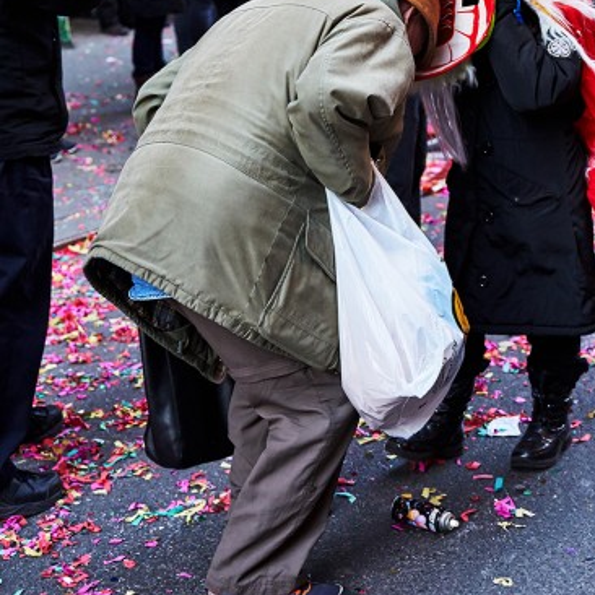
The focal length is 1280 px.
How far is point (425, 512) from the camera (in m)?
3.652
